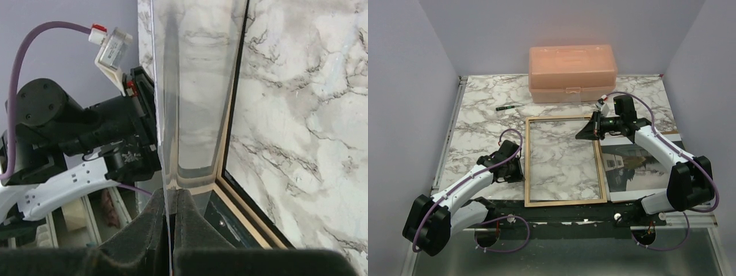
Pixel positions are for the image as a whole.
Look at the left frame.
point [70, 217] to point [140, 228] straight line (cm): 297.1
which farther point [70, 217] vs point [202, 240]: point [70, 217]
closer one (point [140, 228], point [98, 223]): point [140, 228]
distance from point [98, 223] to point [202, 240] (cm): 299.2
